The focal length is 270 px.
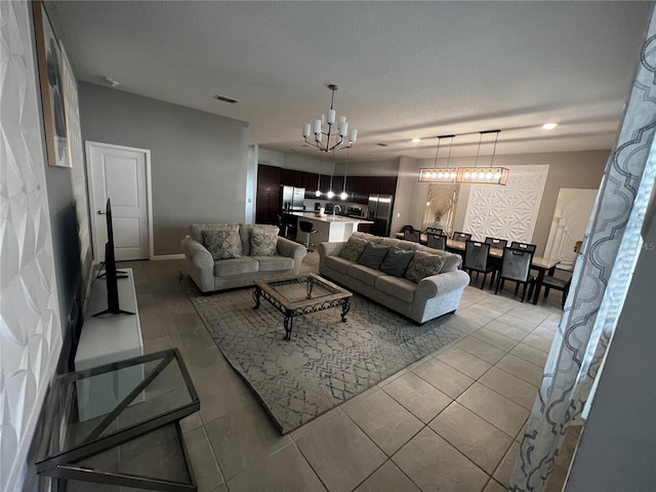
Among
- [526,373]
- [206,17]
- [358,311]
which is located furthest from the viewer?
[358,311]

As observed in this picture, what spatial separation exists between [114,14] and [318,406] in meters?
3.53

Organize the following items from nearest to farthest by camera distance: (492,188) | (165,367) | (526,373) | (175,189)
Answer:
(165,367)
(526,373)
(175,189)
(492,188)

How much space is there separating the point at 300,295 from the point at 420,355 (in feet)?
4.82

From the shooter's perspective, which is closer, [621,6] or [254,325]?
[621,6]

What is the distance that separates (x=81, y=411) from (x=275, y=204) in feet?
26.1

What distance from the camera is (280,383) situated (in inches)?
83.0

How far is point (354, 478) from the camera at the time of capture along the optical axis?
1.48 metres

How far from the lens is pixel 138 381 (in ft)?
5.21

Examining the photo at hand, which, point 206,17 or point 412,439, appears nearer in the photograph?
point 412,439

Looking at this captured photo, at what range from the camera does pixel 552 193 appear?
5.48 meters

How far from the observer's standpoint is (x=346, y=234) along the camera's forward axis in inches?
272

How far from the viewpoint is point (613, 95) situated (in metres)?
2.71

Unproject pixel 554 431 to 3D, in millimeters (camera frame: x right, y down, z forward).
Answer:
(1015, 831, 1193)

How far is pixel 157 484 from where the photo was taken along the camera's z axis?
1160 millimetres

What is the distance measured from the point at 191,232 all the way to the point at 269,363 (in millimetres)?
2624

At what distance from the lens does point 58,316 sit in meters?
1.44

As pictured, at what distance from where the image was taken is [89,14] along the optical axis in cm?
223

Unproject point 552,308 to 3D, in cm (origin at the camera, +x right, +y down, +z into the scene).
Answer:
(367, 101, 434)

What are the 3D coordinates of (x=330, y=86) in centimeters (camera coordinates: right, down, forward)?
(3, -190, 316)

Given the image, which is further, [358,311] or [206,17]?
[358,311]

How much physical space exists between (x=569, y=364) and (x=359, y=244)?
3.35 m

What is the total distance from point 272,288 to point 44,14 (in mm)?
2677
